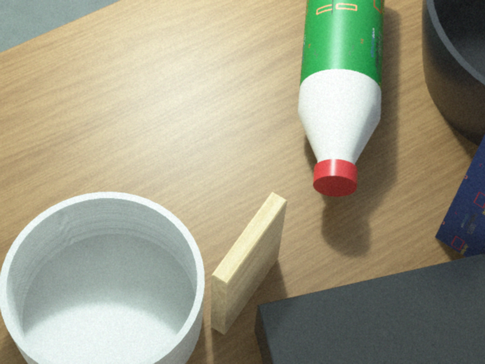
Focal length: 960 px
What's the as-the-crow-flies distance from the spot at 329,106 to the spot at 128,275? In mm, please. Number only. 176
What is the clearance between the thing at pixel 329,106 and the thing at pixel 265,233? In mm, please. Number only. 48
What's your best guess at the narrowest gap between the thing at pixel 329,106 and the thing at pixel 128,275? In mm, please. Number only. 96
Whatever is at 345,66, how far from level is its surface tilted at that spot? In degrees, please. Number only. 1
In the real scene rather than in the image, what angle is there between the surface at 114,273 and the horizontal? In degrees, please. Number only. 0
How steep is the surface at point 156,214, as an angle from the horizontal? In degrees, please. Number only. 89
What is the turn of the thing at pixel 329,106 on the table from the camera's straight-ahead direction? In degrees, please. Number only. 2
